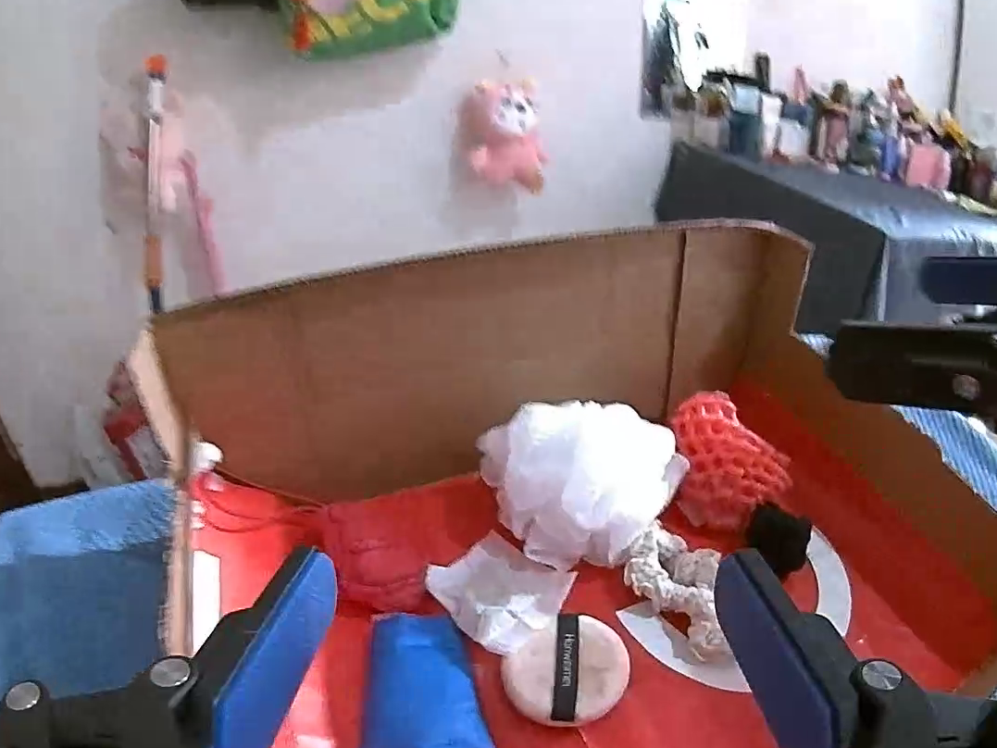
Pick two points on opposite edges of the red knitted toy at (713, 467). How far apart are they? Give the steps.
True span ~ 5.6 cm
Edges: (677, 503), (751, 431)
Apparent span = sqrt((751 - 677)**2 + (503 - 431)**2) = 103 px
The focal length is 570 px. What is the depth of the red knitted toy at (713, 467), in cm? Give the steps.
Distance = focal length * true span / apparent span = 570 * 5.6 / 103 = 31.0 cm
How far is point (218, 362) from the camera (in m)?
0.242
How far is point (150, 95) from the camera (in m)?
0.770
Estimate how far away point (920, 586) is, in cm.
24.4
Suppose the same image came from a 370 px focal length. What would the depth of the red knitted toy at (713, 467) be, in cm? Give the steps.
Distance = focal length * true span / apparent span = 370 * 5.6 / 103 = 20.1 cm
